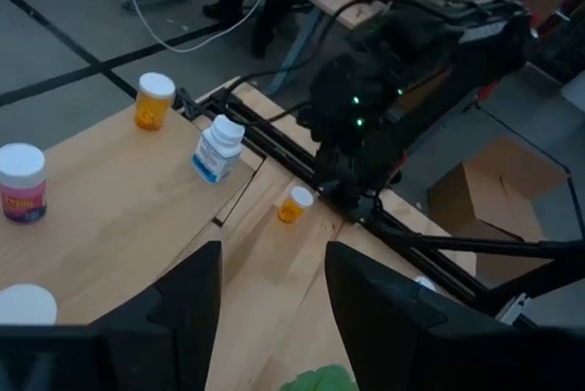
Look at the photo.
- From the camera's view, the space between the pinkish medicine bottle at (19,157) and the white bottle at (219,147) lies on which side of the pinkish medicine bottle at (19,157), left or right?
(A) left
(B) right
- B
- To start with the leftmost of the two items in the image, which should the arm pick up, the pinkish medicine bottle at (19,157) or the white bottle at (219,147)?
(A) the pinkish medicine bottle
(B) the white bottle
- A
